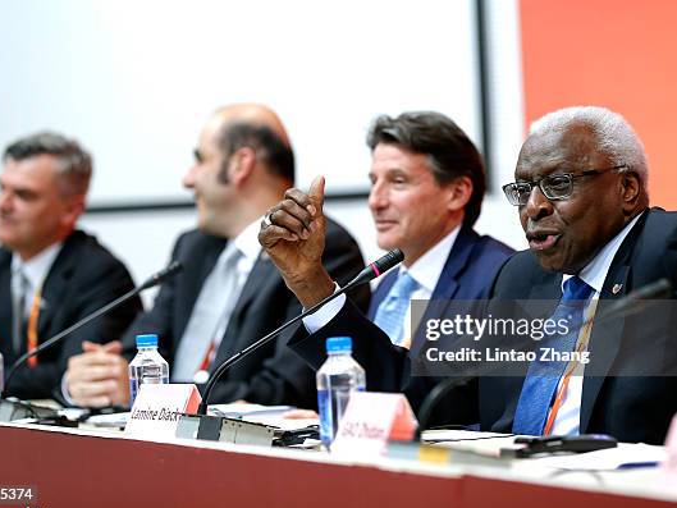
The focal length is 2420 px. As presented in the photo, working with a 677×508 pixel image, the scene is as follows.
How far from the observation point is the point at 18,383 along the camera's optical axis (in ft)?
27.5

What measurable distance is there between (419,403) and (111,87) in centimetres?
510

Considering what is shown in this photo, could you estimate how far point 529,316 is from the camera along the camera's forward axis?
217 inches

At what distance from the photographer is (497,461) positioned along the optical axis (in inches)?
131

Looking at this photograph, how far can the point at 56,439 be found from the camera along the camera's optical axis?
15.5 feet

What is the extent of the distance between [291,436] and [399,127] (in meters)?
2.63

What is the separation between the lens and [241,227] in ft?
26.4

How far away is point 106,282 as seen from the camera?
29.0ft

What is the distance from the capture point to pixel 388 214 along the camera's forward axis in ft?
23.3

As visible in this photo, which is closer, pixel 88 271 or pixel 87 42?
pixel 88 271

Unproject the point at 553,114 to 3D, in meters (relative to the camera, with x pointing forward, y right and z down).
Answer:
(5.32, 0.47, -0.31)

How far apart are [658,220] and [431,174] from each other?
2086 mm

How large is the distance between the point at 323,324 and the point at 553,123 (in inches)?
27.7

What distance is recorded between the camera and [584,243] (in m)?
5.18

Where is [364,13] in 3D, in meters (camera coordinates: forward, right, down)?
(9.09, 0.10, -0.90)

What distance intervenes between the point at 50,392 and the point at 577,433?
368 centimetres

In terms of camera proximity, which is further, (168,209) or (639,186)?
(168,209)

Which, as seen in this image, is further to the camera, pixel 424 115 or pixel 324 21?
pixel 324 21

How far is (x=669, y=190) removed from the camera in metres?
7.04

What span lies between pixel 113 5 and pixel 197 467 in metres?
6.81

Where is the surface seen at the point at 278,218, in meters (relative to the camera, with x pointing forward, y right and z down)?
(5.22, -0.13, -0.08)

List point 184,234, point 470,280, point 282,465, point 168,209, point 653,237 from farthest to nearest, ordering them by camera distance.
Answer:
point 168,209
point 184,234
point 470,280
point 653,237
point 282,465

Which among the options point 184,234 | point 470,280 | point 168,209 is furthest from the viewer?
point 168,209
